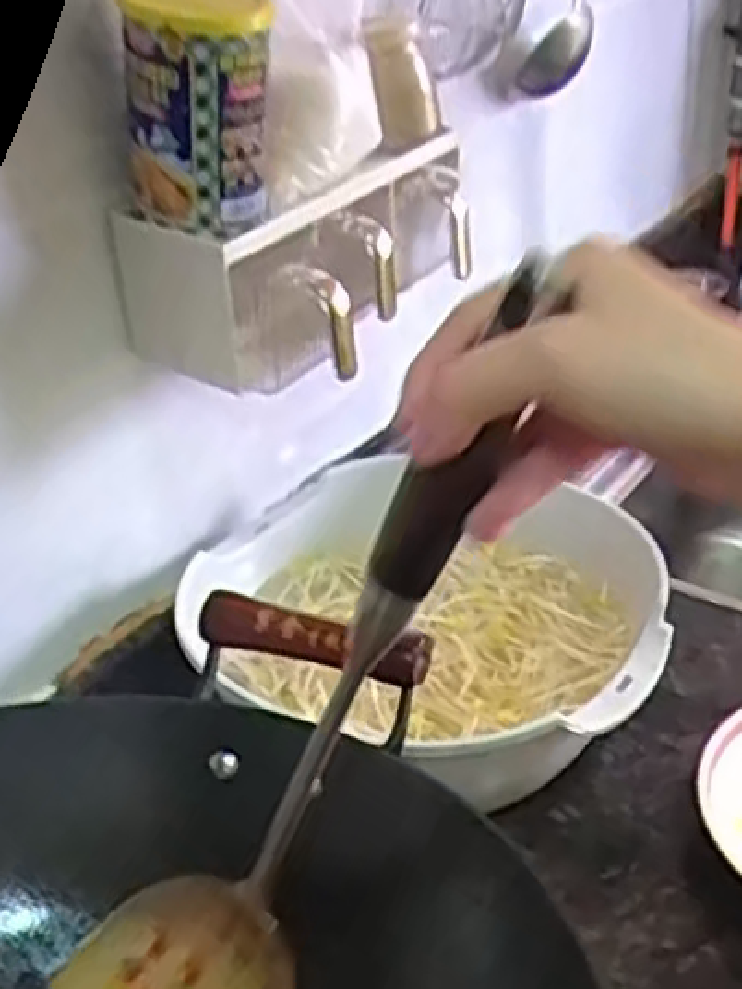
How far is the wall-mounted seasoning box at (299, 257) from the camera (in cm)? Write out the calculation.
Endpoints: (124, 321), (471, 234)
Physical size ≈ 22.9 cm
Size in pixels = √((471 - 124)² + (321 - 234)²) = 358 px
Focal length ≈ 1190 px
Distance from the camera = focal length · physical size / size in pixels = 1190 · 22.9 / 358 = 76.1 cm
